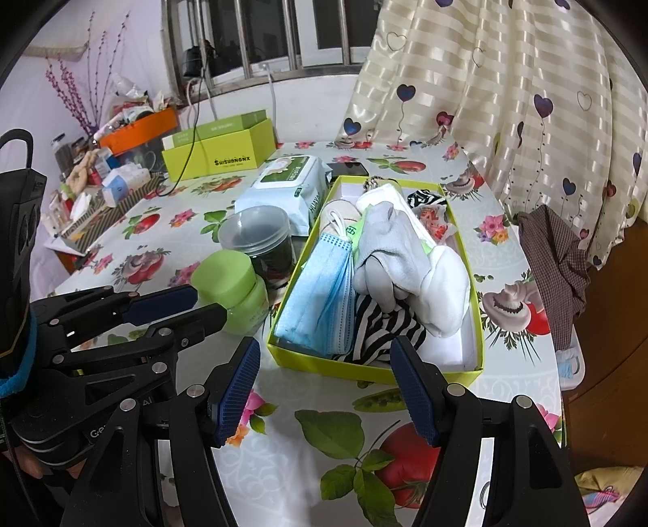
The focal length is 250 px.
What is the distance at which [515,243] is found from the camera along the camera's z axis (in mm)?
232

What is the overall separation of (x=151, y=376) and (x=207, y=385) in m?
0.025

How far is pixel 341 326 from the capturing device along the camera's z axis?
0.170 meters

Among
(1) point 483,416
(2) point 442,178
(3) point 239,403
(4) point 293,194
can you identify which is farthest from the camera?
(2) point 442,178

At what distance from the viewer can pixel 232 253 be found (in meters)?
0.194

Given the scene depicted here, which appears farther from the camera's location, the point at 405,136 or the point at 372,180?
the point at 405,136

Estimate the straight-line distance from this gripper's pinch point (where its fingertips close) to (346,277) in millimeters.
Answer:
64

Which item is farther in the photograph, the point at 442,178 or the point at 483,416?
the point at 442,178

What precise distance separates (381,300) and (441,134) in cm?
54.5

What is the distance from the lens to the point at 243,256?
0.191 metres

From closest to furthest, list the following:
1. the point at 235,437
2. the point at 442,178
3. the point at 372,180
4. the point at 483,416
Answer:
the point at 483,416 < the point at 235,437 < the point at 372,180 < the point at 442,178

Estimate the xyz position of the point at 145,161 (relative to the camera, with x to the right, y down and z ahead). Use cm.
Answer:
(-56.5, -36.3, 58.0)

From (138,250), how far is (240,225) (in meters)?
0.247

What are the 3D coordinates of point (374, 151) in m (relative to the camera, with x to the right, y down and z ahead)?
(0.125, -0.303, 0.544)

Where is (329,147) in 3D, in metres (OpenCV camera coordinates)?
(0.017, -0.331, 0.584)

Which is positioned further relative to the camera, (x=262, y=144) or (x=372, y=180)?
(x=262, y=144)

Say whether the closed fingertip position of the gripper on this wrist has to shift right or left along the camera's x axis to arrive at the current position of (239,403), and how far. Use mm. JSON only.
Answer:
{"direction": "left", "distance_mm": 34}

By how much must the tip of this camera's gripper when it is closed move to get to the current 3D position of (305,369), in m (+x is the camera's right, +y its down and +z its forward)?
(-0.015, 0.033, 0.047)

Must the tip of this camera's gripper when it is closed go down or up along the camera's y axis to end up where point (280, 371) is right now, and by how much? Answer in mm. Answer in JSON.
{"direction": "down", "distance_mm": 38}

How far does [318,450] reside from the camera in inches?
5.40

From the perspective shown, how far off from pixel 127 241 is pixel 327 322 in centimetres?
43.0

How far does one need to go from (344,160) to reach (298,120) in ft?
0.724

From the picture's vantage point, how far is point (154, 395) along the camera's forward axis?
0.072 m

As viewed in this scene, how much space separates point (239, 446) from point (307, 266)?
0.142m

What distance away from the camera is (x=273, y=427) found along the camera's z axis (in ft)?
0.494

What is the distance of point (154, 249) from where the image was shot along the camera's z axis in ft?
1.065

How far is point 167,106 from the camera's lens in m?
0.536
